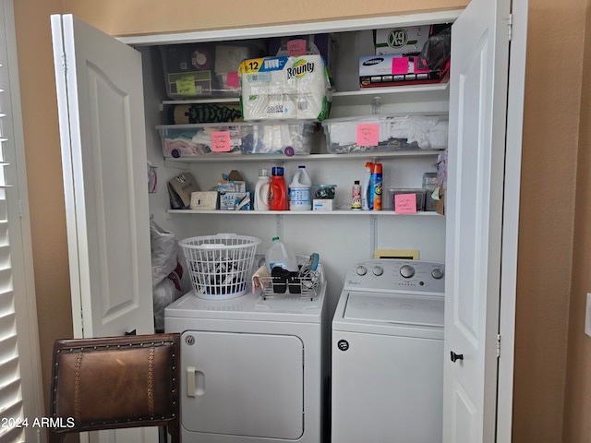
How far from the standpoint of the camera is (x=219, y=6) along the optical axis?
5.06 ft

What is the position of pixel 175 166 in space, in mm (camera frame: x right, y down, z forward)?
(-744, -342, 2355)

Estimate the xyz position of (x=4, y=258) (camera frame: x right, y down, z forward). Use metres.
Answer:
(-1.01, 0.13, 1.31)

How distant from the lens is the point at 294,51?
2002mm

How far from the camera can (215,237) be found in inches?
86.9

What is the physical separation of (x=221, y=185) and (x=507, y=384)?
5.76ft

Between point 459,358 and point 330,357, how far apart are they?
109 cm

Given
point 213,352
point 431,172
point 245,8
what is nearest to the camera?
point 245,8

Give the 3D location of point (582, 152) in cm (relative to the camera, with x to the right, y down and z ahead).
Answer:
(92, -22, 122)

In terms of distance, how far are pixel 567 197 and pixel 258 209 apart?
1497mm

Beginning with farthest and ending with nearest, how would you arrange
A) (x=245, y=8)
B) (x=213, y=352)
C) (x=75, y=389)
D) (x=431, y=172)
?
(x=431, y=172) > (x=213, y=352) > (x=245, y=8) > (x=75, y=389)

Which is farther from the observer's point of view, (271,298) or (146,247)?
(271,298)

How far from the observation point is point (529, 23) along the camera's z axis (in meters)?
1.27

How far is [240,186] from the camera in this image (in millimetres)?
2301

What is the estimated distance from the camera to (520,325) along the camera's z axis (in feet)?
4.38

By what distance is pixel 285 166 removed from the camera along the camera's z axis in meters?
2.38

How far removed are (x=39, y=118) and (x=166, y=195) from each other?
2.80 ft

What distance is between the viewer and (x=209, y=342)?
1.83m

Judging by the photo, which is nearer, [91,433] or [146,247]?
[91,433]

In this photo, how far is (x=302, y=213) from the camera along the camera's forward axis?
220cm

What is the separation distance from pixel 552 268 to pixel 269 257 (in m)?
1.33

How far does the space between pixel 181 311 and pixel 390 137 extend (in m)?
1.36
